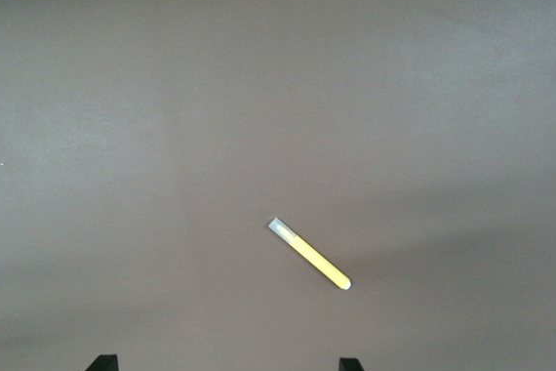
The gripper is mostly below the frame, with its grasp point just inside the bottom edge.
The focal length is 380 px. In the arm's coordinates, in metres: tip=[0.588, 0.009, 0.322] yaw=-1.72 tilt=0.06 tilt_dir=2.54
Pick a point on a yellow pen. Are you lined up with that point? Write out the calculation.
Yellow pen: pixel (331, 271)
Going straight down, the gripper lands at: (252, 231)
Gap right in the picture ≈ 0.101 m
Gap up in the picture ≈ -0.054 m
Picture right, in the arm's axes = (cos(yaw), sin(yaw)) = (cos(-1.72), sin(-1.72)) = (-0.149, -0.989)
Picture up, in the arm's axes = (-sin(yaw), cos(yaw)) = (0.989, -0.149)
Move = gap right * picture right + gap up * picture up = 0.101 * (-0.149, -0.989) + (-0.054) * (0.989, -0.149) = (-0.068, -0.092) m
Goal = tip + move = (0.588, 0.009) + (-0.068, -0.092) = (0.520, -0.083) m
Length of the move = sqrt((-0.068)^2 + (-0.092)^2) = 0.114 m
Lined up (within 0.02 m)? 0.114 >= 0.02, so no
